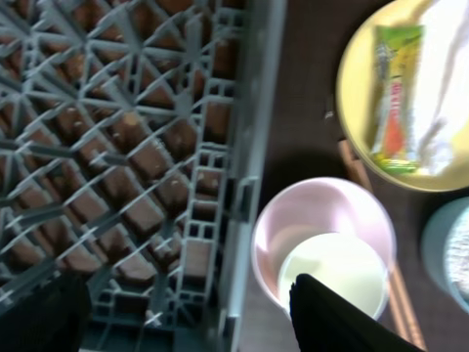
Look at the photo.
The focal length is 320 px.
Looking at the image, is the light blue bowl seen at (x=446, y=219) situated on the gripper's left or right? right
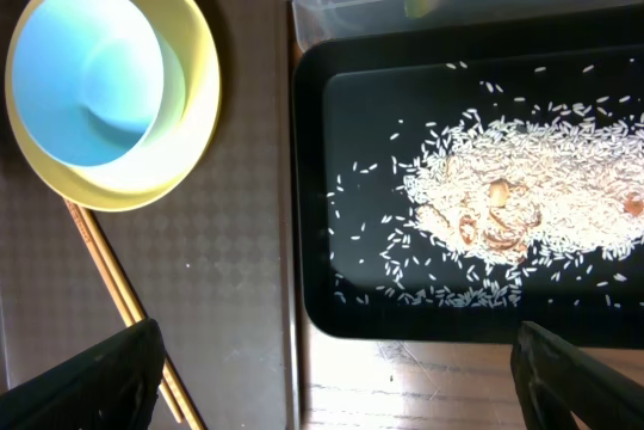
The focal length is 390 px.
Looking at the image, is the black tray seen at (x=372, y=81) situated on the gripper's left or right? right
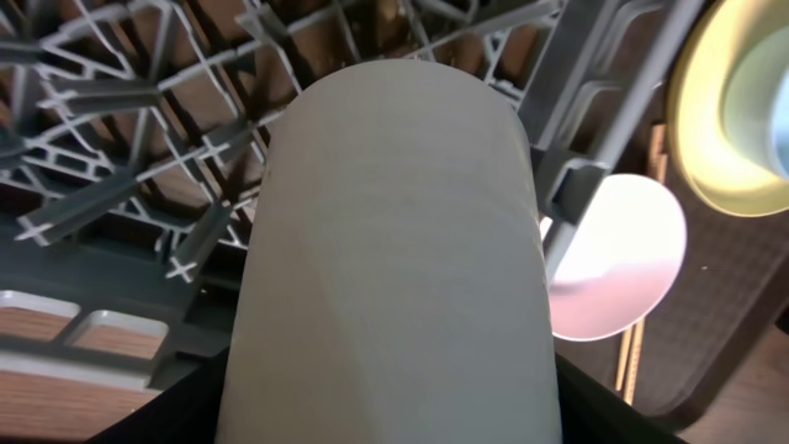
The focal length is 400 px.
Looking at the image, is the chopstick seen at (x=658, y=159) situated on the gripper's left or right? right
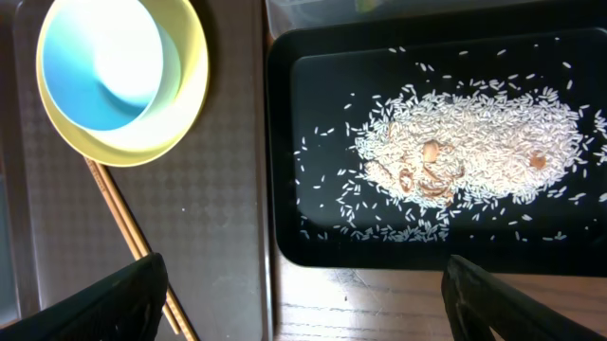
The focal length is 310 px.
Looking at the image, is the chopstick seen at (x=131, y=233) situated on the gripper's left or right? left
